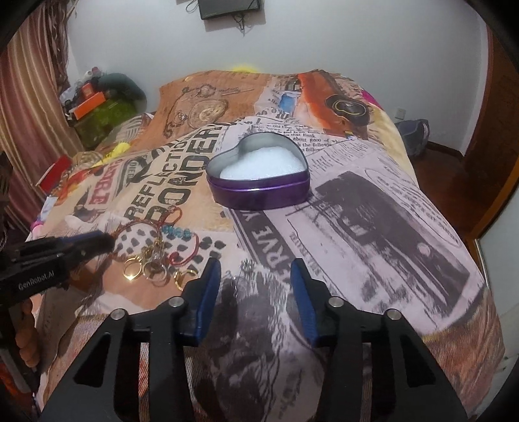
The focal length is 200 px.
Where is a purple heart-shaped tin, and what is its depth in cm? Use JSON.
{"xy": [289, 189], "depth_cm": 16.9}
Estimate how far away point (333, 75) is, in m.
0.549
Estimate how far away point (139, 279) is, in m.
0.137
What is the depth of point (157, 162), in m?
0.265
